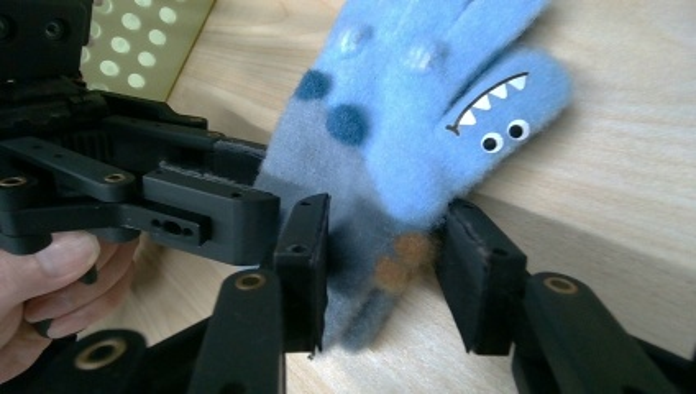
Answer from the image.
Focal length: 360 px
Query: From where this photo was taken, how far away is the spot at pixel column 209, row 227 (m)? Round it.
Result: 0.10
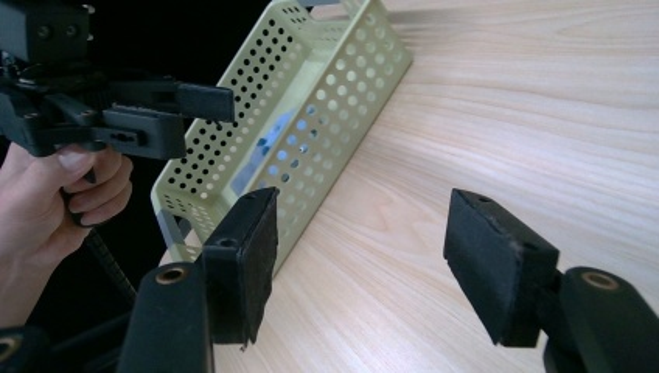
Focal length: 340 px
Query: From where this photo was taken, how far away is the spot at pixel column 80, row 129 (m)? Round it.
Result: 0.17
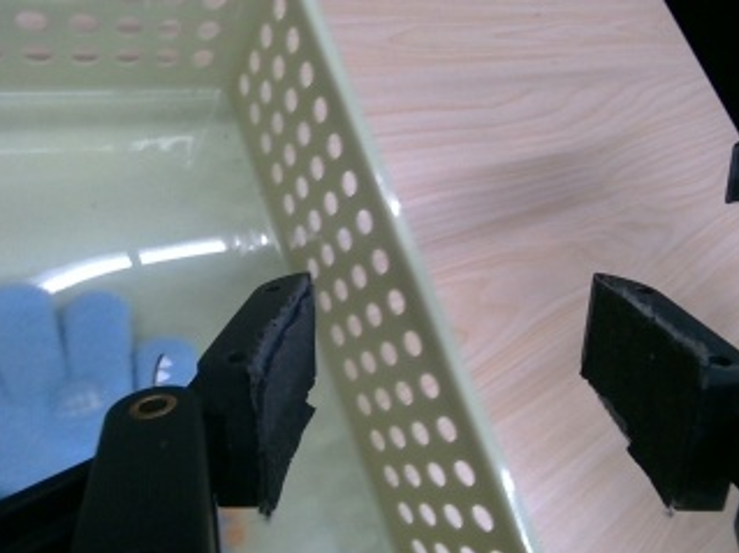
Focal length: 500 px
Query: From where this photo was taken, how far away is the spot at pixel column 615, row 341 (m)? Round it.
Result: 0.09
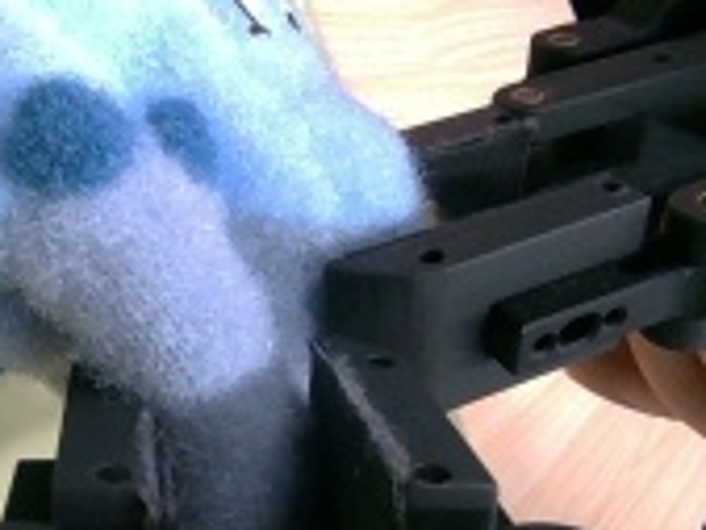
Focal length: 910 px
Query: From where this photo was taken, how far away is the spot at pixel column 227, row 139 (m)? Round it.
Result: 0.10
